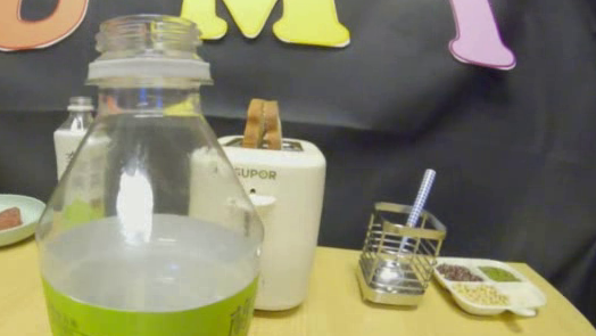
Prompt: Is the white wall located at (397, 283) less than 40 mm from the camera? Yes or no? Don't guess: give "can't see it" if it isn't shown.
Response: can't see it

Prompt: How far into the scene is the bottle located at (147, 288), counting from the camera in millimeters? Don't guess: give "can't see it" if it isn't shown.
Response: Around 74 mm.

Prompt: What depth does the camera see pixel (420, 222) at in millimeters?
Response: Around 437 mm.

